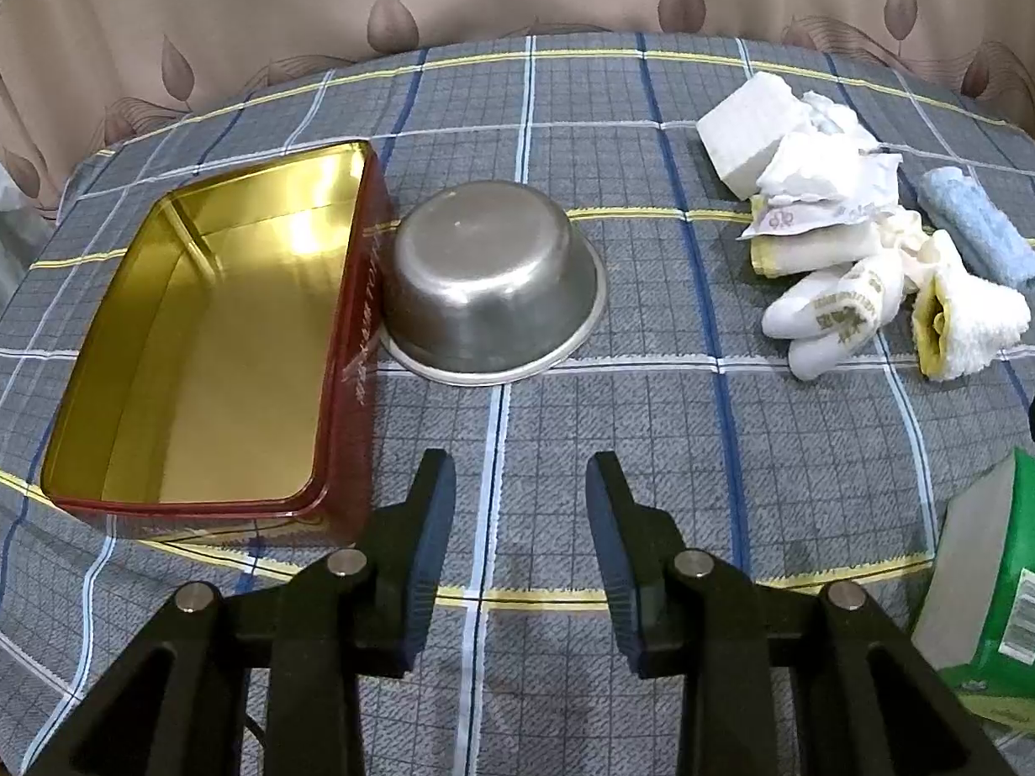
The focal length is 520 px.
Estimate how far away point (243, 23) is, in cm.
42.5
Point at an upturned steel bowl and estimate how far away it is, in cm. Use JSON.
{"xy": [493, 284], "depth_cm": 23.3}
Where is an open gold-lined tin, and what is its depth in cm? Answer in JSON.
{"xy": [207, 335], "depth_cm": 28.1}
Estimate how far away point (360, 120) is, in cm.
41.5
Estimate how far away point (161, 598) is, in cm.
18.0
